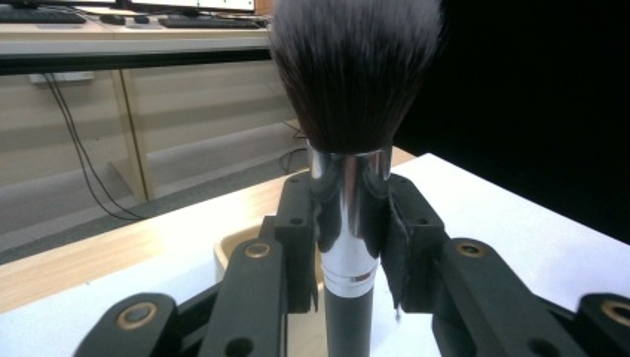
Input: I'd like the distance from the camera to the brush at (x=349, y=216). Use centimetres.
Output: 8.5 cm.
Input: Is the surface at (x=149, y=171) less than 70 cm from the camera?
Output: No.
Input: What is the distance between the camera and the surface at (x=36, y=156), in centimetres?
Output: Depth: 111.0 cm.
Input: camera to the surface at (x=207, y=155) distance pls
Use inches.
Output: Maybe 65.2 in.
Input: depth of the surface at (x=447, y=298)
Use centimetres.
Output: About 6.9 cm from the camera.
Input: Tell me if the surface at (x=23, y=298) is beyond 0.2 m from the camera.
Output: Yes.
